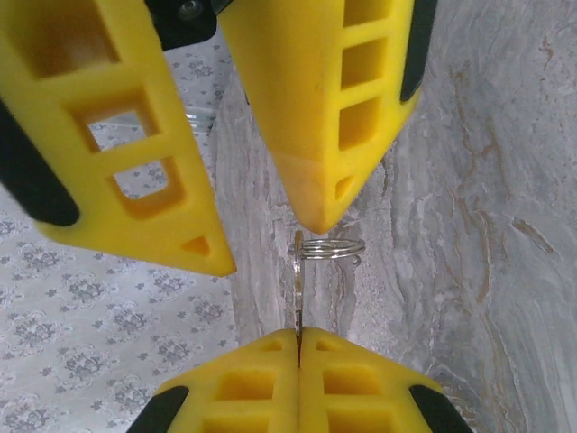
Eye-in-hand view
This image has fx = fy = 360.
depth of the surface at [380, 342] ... 27.8 centimeters
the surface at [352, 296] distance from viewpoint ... 31.1 centimeters
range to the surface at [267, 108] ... 8.7 centimeters
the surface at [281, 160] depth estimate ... 9.1 centimeters
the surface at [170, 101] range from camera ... 4.8 centimeters
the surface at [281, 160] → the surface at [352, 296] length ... 24.2 centimeters
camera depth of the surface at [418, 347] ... 24.3 centimeters
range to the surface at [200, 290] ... 64.7 centimeters
